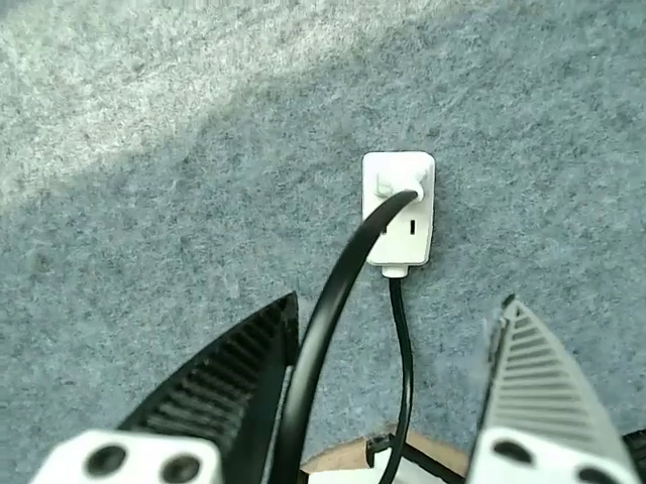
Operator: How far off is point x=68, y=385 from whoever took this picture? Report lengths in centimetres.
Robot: 24.1 cm
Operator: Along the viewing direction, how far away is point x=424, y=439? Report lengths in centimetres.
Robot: 23.8 cm
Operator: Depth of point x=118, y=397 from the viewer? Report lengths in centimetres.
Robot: 24.0 cm
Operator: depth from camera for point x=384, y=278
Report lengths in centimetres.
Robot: 22.1 cm
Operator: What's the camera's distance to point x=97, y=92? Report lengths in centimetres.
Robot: 20.7 cm
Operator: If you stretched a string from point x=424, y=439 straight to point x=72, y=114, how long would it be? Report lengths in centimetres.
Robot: 23.4 cm
